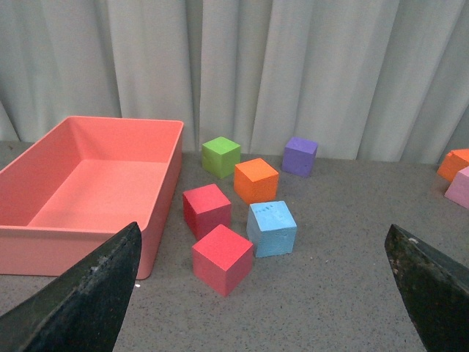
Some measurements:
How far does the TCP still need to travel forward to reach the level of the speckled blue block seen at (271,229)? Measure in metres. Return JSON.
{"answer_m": 0.250}
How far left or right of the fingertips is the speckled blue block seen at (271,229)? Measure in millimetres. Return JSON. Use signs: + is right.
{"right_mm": 44}
